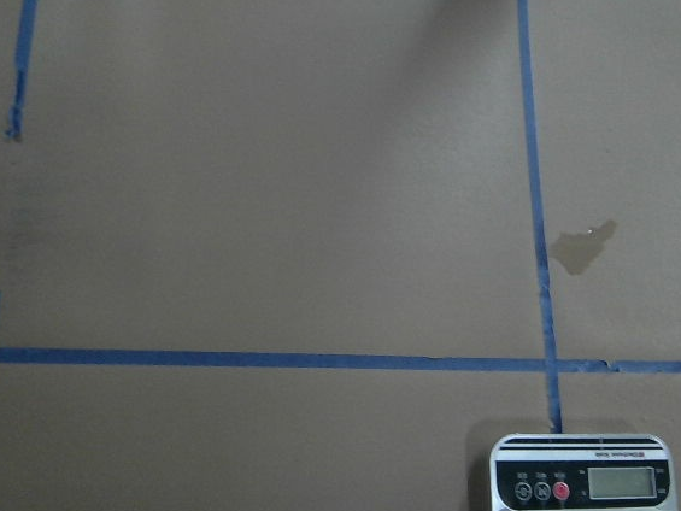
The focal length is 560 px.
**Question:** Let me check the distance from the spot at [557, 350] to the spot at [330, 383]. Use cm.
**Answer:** 18.4

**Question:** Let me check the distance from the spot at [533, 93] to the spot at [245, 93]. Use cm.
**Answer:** 24.8

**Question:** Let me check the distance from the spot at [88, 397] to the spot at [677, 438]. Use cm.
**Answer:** 44.8

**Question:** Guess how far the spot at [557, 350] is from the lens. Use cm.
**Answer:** 43.9

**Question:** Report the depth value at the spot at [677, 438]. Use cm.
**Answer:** 44.1

